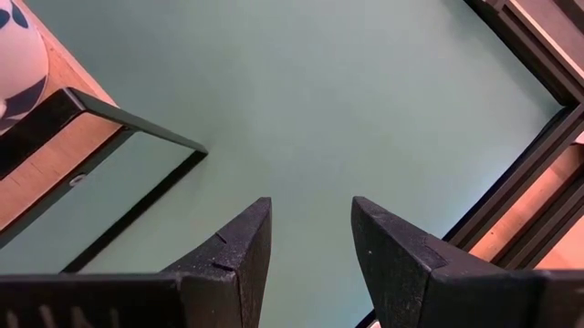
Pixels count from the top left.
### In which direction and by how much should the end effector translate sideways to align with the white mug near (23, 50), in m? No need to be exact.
0.12 m to the left.

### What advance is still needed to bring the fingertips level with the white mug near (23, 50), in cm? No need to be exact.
~3 cm.

